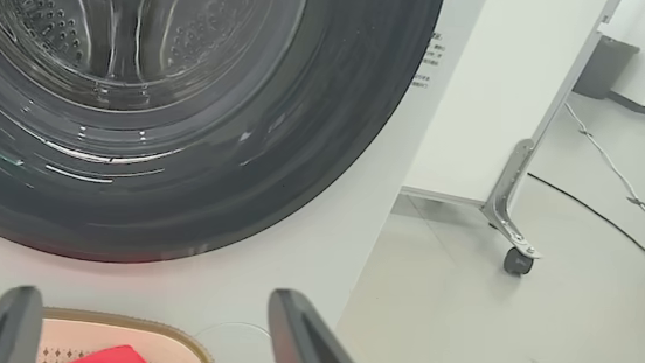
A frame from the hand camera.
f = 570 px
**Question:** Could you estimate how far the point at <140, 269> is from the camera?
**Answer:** 54.8 centimetres.

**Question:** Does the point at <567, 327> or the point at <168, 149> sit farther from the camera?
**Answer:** The point at <567, 327>.

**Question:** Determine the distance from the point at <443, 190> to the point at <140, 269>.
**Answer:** 89.0 centimetres.

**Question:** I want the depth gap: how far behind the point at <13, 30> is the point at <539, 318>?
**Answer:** 63.0 centimetres.

